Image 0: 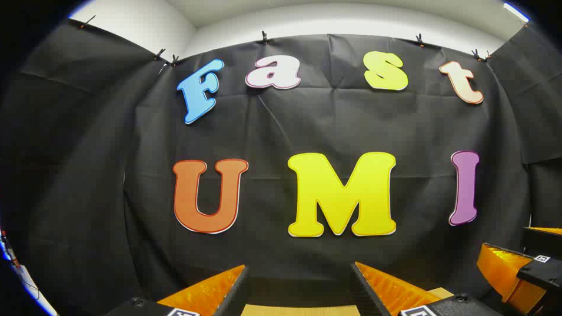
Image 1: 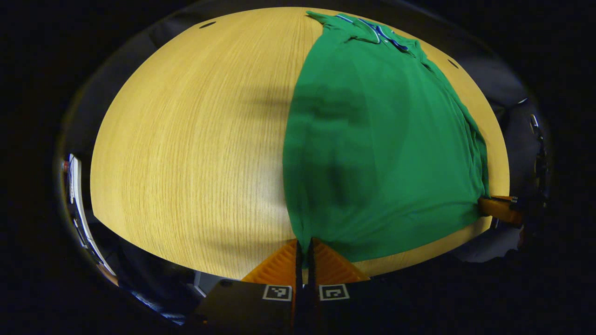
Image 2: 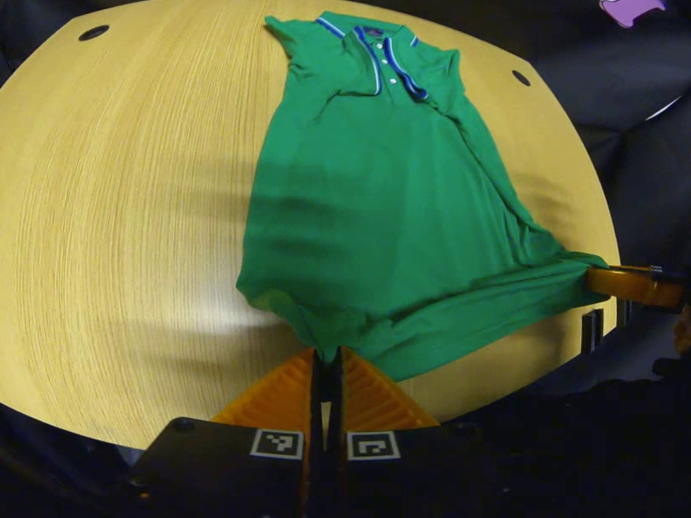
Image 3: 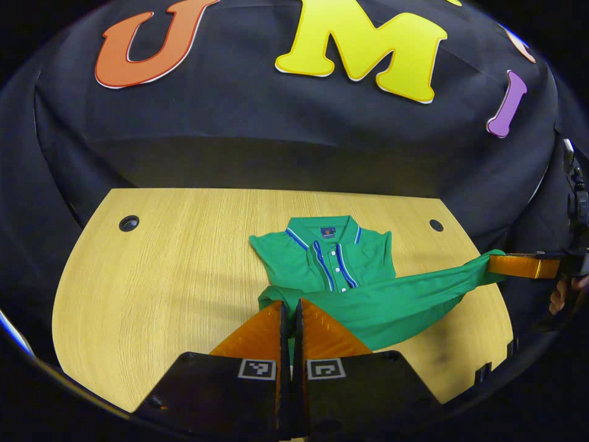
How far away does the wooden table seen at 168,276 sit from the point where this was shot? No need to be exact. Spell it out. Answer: twelve inches
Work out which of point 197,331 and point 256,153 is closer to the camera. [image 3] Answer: point 197,331
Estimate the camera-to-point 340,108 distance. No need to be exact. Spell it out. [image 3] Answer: twelve inches
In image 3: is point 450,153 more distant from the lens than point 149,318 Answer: yes
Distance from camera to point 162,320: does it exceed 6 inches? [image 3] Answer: yes
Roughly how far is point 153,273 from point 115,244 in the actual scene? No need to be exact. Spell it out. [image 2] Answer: two inches
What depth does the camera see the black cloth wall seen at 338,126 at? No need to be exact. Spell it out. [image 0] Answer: twenty-three inches
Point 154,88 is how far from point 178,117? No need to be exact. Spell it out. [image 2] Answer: three inches
